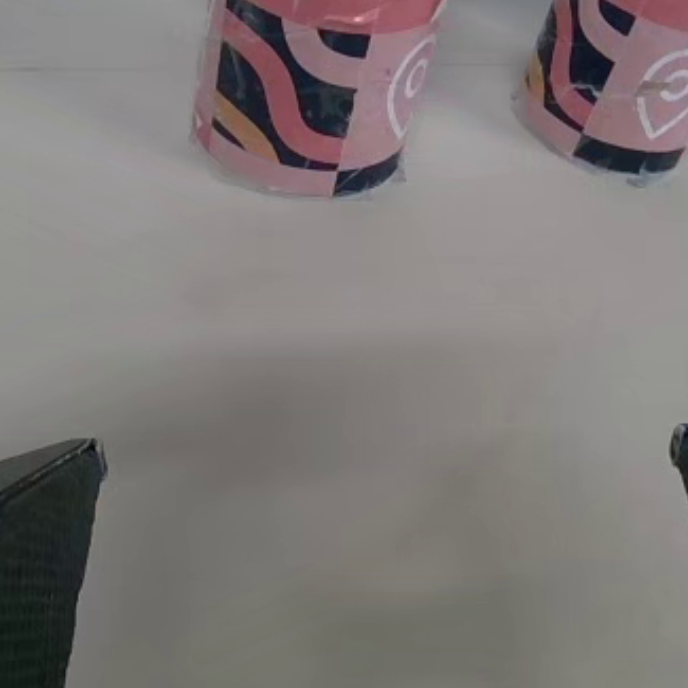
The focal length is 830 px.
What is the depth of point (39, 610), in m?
0.081
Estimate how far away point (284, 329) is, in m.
0.204
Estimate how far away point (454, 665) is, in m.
0.145
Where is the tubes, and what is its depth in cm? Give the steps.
Pixel: (320, 39)
Edge pixels: (208, 21), (432, 43)
Size in pixels = sqrt((432 - 208)**2 + (43 - 21)**2) = 225 px
Real size ~ 6.0 cm
Distance from the camera = focal length * real size / size in pixels = 830 * 6.0 / 225 = 22.1 cm
